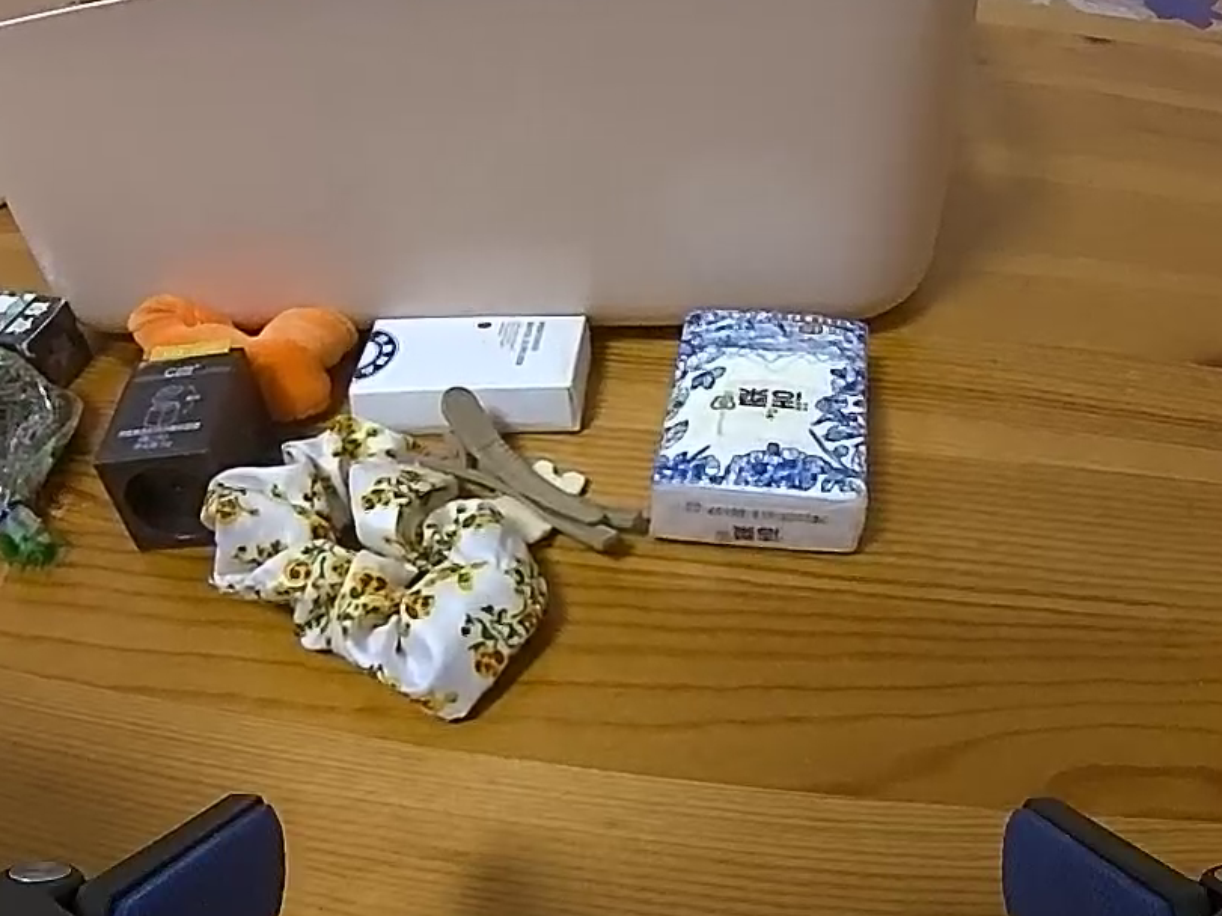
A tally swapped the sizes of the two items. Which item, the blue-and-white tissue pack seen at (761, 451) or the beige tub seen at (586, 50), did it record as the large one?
The blue-and-white tissue pack.
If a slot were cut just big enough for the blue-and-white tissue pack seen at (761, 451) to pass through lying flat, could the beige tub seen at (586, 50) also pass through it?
No.
